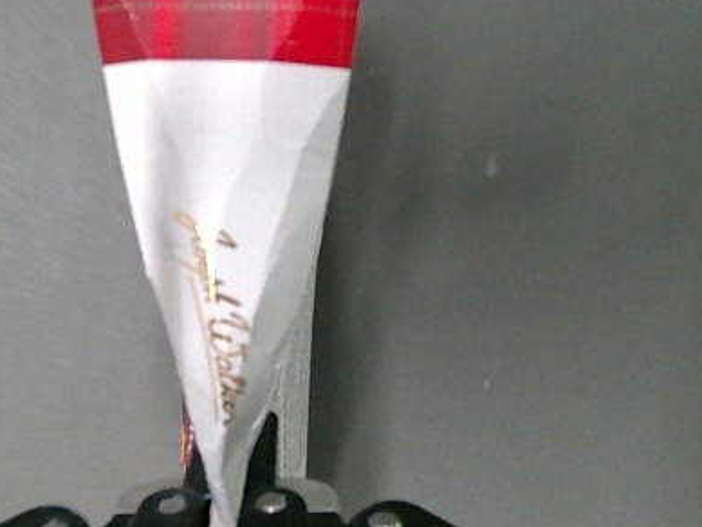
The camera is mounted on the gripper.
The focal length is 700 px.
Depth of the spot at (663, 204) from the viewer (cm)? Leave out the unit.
27.9

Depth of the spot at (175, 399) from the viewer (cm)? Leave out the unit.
25.1

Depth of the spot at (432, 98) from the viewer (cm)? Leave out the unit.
24.8

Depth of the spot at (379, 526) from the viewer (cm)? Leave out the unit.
11.2

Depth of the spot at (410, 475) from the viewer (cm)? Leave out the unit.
28.0

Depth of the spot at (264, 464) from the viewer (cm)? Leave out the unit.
13.5

